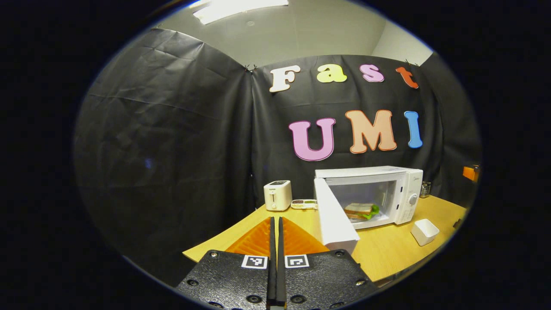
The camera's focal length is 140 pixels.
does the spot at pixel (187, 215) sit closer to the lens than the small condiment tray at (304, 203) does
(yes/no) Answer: yes
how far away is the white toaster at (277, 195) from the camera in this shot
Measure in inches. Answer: I'd estimate 27.2 inches.
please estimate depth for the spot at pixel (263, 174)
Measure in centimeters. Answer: Roughly 96.4 centimeters from the viewpoint.
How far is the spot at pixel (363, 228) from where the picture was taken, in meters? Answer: Roughly 0.357 meters from the viewpoint.
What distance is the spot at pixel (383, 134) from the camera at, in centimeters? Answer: About 65.4 centimeters from the camera.
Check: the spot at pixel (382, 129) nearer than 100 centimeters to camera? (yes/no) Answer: yes
